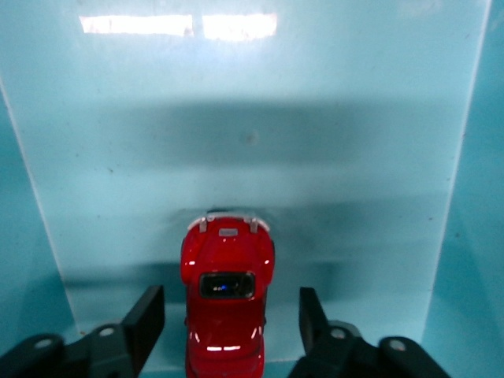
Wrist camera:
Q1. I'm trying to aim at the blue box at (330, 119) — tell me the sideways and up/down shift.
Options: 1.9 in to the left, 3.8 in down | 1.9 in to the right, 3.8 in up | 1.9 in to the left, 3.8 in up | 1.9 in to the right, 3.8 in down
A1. 1.9 in to the right, 3.8 in up

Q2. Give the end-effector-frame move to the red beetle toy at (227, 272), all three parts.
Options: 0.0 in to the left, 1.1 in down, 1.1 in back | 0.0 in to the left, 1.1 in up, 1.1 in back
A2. 0.0 in to the left, 1.1 in up, 1.1 in back

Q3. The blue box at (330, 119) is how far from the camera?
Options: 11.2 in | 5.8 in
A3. 5.8 in

